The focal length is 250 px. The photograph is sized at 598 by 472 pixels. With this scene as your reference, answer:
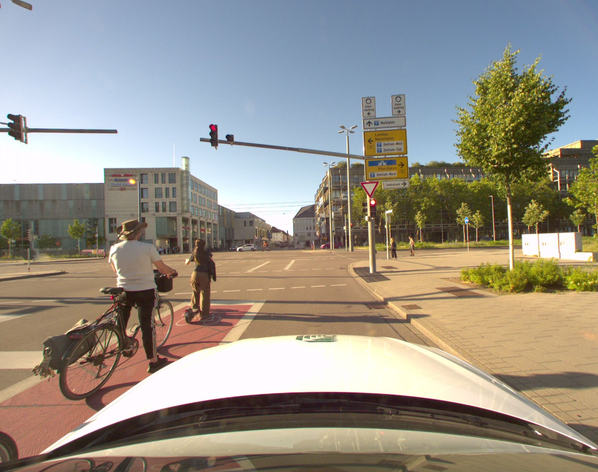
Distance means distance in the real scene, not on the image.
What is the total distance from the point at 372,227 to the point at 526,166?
61144 millimetres

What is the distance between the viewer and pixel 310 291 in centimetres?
753

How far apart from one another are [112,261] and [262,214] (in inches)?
1365

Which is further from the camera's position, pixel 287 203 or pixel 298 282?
pixel 287 203

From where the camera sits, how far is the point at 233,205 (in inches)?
1360

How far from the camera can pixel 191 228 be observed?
227ft

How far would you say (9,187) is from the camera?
62.9 meters

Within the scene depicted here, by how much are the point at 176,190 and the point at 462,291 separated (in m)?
67.9

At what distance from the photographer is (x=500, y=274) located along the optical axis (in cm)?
633

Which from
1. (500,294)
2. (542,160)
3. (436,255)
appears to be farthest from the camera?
(436,255)

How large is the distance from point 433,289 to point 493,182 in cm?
370

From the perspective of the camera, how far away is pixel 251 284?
8925 millimetres

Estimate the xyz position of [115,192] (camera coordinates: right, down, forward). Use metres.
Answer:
(-43.96, -10.38, 63.35)

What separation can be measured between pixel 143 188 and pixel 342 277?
67.8 metres

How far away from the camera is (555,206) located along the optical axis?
56.2 meters

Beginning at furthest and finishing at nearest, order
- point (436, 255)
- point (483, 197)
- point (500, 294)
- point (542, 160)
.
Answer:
point (483, 197) → point (436, 255) → point (542, 160) → point (500, 294)

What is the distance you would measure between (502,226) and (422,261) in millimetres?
71671

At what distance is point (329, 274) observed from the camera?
1125 cm

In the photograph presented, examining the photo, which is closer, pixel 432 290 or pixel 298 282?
pixel 432 290

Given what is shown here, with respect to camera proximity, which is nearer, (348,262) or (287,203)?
(348,262)

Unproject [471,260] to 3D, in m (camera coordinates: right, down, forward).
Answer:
(9.81, 1.40, 13.62)

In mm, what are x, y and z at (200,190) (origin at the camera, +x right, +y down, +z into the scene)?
(-28902, -13176, 76414)

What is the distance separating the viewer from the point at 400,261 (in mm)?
15124
